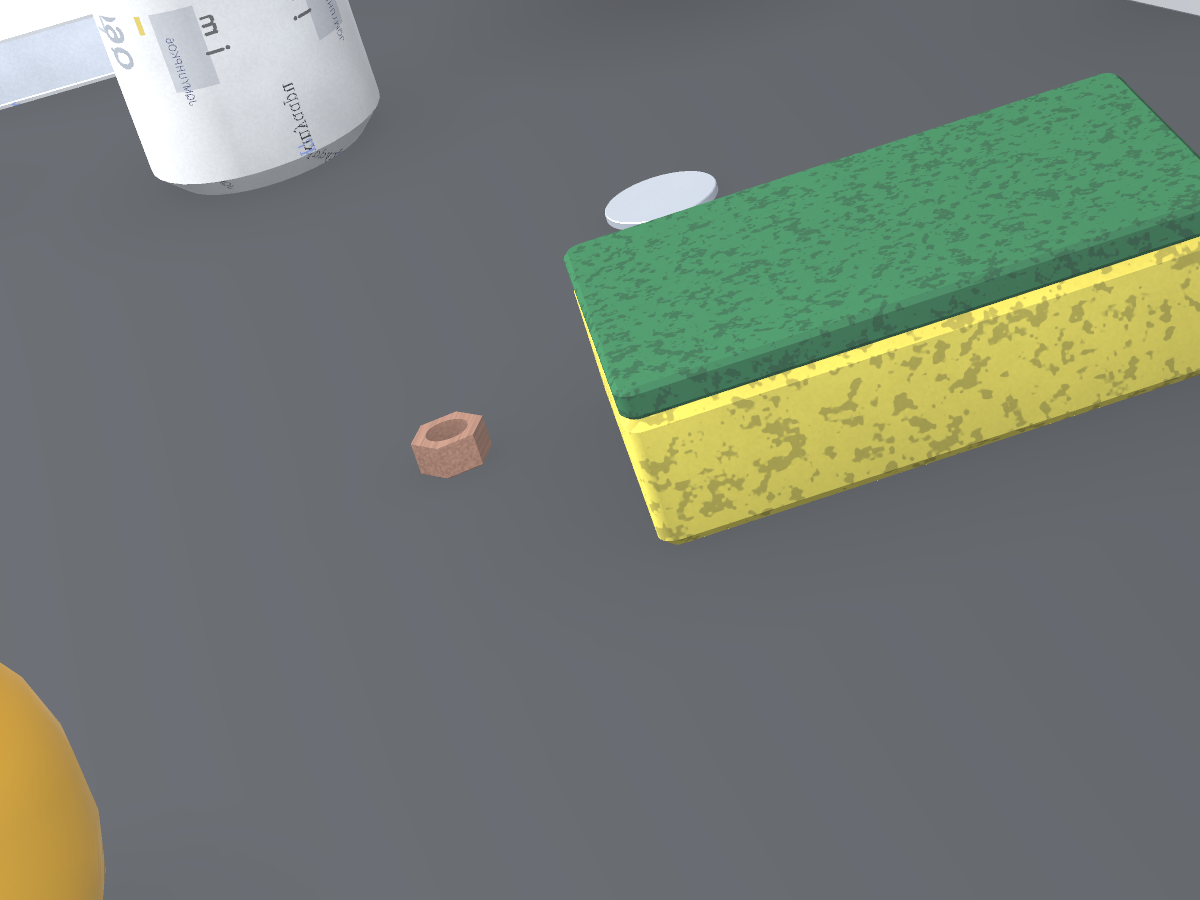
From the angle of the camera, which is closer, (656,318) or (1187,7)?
(656,318)

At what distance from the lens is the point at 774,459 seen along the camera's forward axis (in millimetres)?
520

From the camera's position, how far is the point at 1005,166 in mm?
550

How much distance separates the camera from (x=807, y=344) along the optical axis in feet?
1.680

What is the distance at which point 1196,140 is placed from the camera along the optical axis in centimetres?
61.6

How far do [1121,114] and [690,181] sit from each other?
137 millimetres

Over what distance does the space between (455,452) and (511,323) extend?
6.6cm

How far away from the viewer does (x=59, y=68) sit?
0.874 metres

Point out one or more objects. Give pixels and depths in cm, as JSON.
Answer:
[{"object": "coin", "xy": [660, 198], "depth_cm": 66.6}]

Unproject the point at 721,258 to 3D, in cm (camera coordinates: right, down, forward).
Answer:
(2.2, -3.5, 55.0)

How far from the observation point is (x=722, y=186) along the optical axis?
66.7 cm

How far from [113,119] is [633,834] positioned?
43.8 cm

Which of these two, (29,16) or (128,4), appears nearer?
(128,4)

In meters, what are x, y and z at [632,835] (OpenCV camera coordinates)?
(0.005, 0.057, 0.450)

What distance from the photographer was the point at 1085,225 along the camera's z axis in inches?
20.37

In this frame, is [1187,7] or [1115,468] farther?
[1187,7]

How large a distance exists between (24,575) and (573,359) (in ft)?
0.382

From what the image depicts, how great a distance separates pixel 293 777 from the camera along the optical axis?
49.4 cm
